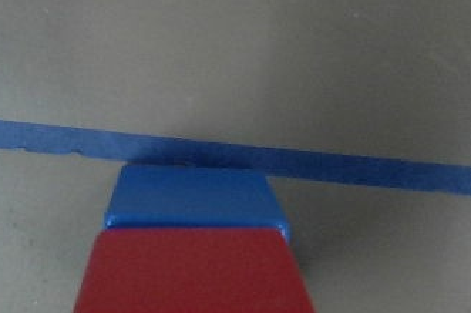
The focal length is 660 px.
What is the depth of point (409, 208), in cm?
22.2
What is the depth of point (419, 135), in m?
0.216
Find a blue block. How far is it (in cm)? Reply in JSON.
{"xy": [154, 195], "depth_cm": 19.3}
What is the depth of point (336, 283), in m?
0.229
